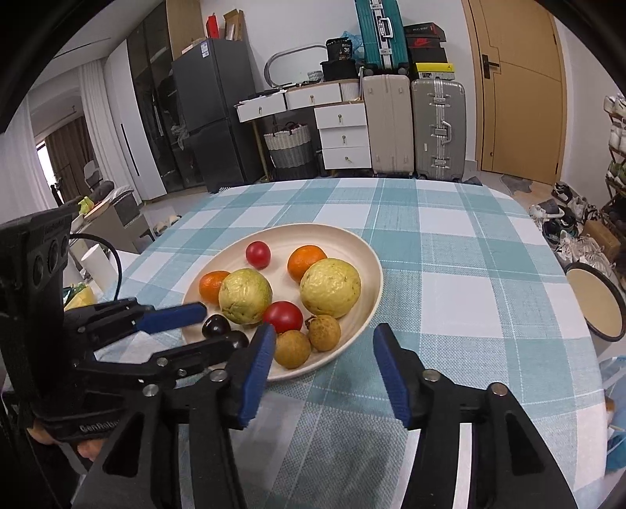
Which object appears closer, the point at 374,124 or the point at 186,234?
the point at 186,234

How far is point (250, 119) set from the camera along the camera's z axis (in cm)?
158.1

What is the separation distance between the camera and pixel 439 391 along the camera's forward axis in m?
0.07

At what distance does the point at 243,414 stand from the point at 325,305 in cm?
12.6

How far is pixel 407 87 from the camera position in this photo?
1.22 meters

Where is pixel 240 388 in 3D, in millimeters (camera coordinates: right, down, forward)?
(-28, 39, 70)

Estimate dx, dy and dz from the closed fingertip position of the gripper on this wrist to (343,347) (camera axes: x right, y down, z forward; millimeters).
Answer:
(12, 16, 30)

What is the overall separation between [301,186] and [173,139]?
257.1 cm

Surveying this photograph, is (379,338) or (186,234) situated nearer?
(379,338)

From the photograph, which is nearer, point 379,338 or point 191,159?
point 379,338

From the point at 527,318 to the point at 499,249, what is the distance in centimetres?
11.3

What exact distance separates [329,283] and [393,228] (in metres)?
0.17

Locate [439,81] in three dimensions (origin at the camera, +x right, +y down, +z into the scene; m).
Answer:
(0.736, -1.216, 1.050)

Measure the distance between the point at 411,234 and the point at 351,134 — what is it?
5.334 feet

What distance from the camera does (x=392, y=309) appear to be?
215 millimetres

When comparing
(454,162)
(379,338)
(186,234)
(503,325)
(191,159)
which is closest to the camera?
(379,338)

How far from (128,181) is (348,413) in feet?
12.76

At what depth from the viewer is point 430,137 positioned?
134.5 cm

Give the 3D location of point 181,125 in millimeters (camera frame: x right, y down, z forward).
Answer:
(-1513, -1536, 1864)

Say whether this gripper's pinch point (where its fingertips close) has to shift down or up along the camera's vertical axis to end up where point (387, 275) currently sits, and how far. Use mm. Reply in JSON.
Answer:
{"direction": "up", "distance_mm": 32}

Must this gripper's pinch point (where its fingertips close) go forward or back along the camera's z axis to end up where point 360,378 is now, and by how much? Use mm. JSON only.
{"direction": "forward", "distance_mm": 40}

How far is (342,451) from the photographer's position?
127 mm

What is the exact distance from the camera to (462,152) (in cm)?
131.6

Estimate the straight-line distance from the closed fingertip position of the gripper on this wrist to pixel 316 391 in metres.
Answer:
0.07

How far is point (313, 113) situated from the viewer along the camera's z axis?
164.4 centimetres

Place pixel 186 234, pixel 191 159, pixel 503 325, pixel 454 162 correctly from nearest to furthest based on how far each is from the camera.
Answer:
pixel 503 325
pixel 186 234
pixel 454 162
pixel 191 159

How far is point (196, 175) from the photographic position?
7.488ft
